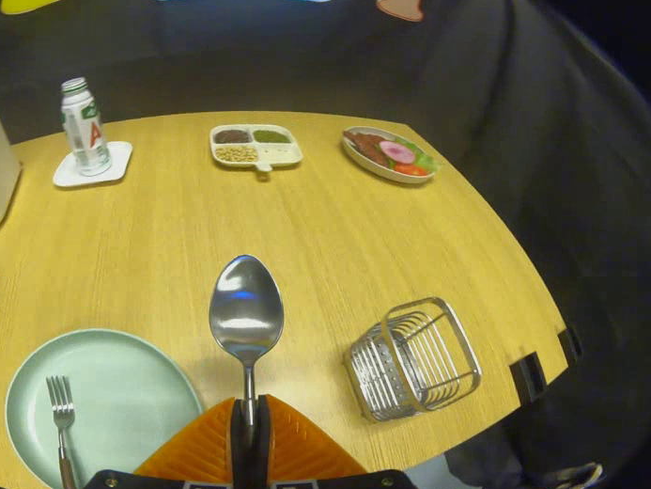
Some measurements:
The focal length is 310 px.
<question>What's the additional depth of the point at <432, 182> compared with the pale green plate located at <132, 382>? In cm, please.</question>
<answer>40.8 cm</answer>
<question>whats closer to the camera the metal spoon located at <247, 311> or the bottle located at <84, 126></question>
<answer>the metal spoon</answer>
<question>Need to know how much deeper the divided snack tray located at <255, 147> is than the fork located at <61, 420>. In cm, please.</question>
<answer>39.3 cm</answer>
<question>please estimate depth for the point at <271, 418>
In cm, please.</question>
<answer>10.8 cm</answer>
